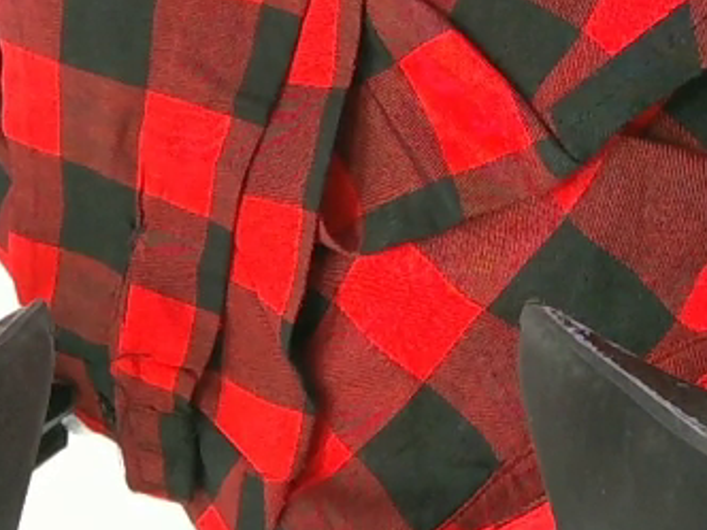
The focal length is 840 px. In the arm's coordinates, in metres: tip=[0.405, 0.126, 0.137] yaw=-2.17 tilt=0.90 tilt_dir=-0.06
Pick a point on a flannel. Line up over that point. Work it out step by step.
Flannel: pixel (258, 22)
Where the gripper would land: (491, 246)
Error right in the picture ~ -0.081 m
Error up in the picture ~ 0.067 m
Picture right, in the arm's axes = (cos(yaw), sin(yaw)) = (cos(-2.17), sin(-2.17)) = (-0.564, -0.826)
Picture up, in the arm's axes = (-sin(yaw), cos(yaw)) = (0.826, -0.564)
Move = error right * picture right + error up * picture up = -0.081 * (-0.564, -0.826) + 0.067 * (0.826, -0.564) = (0.101, 0.029) m
Target = tip + move = (0.405, 0.126) + (0.101, 0.029) = (0.506, 0.155) m
Length of the move = sqrt(0.101**2 + 0.029**2) = 0.105 m
Already lined up (within 0.02 m)? 0.105 >= 0.02, so no
